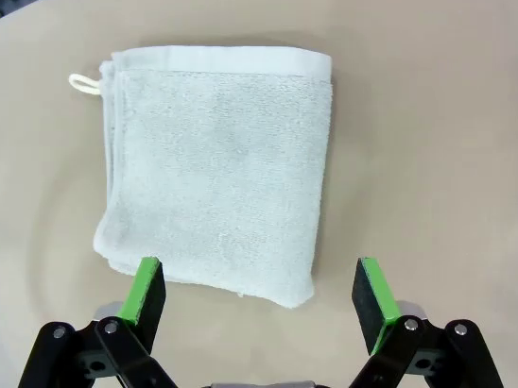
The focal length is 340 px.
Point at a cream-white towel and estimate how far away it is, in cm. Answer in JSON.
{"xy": [216, 180], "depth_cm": 24.7}
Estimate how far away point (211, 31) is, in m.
0.24
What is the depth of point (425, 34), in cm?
21.1
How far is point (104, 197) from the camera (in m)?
0.29
